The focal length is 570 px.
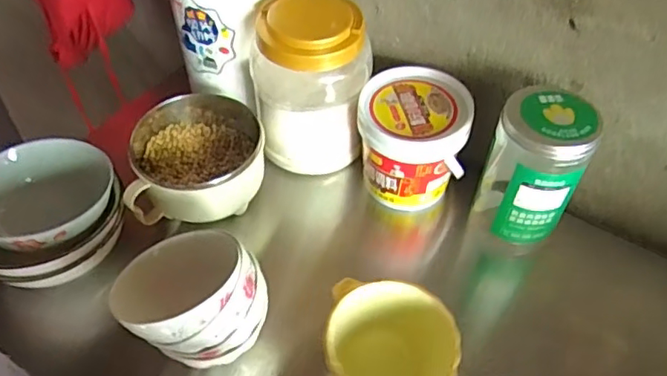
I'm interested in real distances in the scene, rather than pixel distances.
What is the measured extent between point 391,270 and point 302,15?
36.1 centimetres

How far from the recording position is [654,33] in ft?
1.766

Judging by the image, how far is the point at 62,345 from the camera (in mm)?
630

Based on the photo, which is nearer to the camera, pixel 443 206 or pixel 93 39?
pixel 443 206

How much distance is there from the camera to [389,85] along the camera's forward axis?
2.246 feet

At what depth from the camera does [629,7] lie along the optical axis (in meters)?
0.534

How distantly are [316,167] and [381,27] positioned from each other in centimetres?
19.4

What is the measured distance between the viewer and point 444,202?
0.756m

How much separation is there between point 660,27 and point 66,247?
0.612 meters

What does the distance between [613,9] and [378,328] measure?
14.97 inches

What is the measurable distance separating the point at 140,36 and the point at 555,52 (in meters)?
0.713

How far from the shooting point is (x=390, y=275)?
793 mm

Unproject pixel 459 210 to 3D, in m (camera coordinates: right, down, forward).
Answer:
(0.165, 0.030, 0.746)

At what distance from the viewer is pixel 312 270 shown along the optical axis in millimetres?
854

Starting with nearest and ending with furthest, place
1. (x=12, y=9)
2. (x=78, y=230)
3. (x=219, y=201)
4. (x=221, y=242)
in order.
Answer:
(x=221, y=242)
(x=78, y=230)
(x=219, y=201)
(x=12, y=9)

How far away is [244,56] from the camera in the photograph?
27.96 inches

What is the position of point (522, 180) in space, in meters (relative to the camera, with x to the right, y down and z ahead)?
(0.193, -0.008, 0.584)

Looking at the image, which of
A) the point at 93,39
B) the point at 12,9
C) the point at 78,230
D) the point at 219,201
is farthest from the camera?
the point at 12,9

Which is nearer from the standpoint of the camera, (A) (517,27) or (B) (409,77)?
(A) (517,27)

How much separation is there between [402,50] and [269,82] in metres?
0.172

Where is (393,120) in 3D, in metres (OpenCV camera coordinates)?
(0.068, -0.076, 0.646)

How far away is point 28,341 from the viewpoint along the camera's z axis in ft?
2.049

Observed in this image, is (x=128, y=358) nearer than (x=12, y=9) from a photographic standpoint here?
Yes
